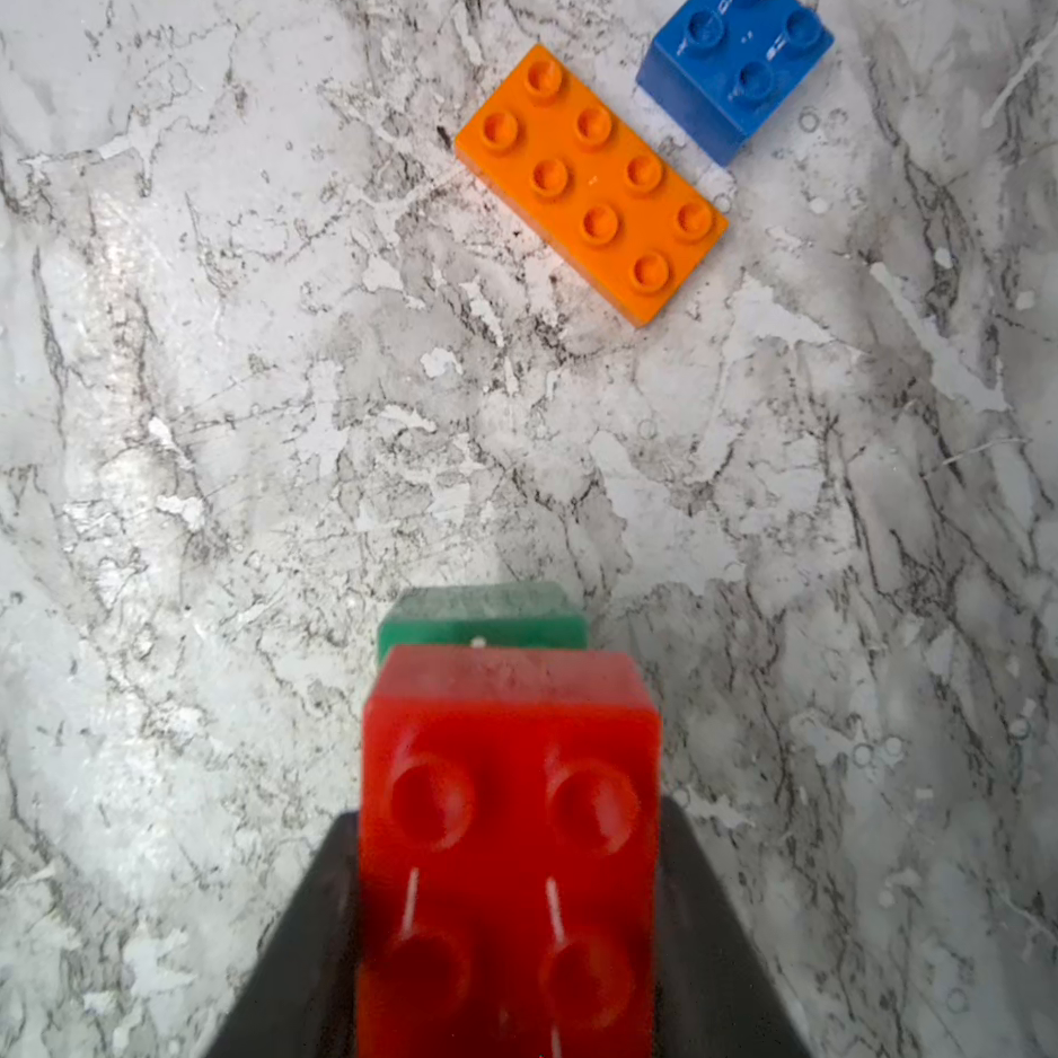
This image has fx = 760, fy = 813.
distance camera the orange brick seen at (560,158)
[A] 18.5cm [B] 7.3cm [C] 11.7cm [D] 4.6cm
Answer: [A]
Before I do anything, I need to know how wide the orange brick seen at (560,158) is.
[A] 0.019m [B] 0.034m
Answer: [B]
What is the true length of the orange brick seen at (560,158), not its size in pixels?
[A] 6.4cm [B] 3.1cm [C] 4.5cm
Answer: [A]
